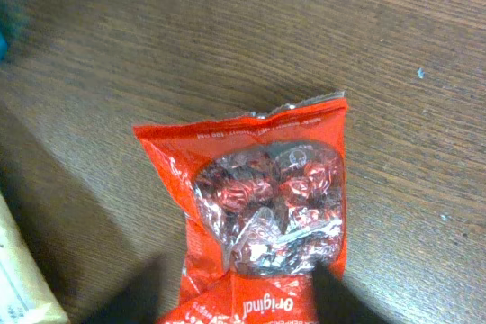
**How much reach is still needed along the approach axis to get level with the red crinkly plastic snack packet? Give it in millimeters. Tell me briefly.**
The red crinkly plastic snack packet is 26 millimetres ahead.

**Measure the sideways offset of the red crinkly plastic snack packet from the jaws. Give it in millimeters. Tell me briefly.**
Probably 6 millimetres right.

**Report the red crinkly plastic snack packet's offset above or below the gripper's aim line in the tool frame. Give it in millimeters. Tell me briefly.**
24 millimetres up in the tool frame.

